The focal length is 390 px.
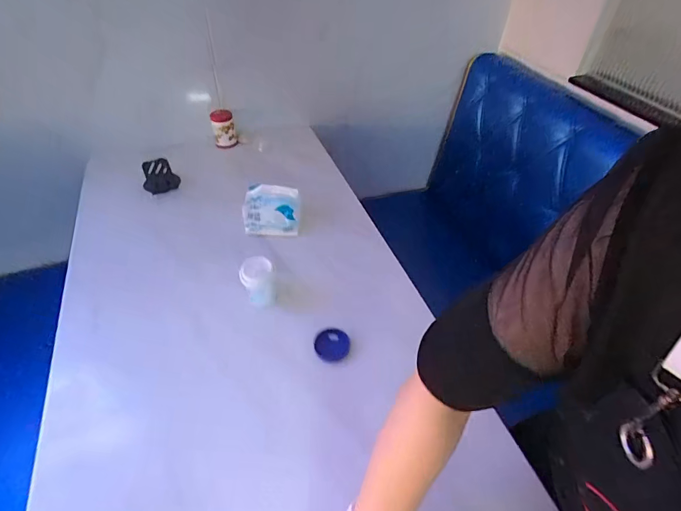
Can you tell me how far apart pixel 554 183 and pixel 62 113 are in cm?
140.3

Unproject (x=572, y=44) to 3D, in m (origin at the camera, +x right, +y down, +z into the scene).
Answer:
(0.610, -0.556, 1.025)

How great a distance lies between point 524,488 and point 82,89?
4.364 ft

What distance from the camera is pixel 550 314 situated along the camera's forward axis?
0.268 metres

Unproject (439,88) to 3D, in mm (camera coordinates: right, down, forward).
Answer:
(314, -530, 1237)

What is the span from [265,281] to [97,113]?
90.0 centimetres

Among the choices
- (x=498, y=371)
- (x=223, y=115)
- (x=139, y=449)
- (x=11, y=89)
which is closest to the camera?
(x=498, y=371)

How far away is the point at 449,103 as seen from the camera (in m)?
1.339

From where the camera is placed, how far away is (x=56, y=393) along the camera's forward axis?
1.834 feet

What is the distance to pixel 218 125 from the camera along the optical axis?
0.980 meters

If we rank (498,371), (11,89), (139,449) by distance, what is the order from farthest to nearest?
(11,89)
(139,449)
(498,371)

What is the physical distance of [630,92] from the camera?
1015 mm

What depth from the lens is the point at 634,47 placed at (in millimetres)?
958

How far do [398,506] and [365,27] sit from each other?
78.6cm

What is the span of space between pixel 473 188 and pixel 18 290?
130.1 cm

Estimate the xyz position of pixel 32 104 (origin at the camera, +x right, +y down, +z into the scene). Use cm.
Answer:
(-88.3, -43.2, 111.6)

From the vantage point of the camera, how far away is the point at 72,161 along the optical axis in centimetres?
128.5

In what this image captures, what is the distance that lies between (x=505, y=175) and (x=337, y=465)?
0.868 metres

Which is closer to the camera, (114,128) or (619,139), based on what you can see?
(619,139)

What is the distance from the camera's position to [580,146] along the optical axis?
40.33 inches

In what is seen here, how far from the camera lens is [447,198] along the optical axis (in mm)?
1149

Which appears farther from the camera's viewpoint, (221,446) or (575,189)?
(575,189)
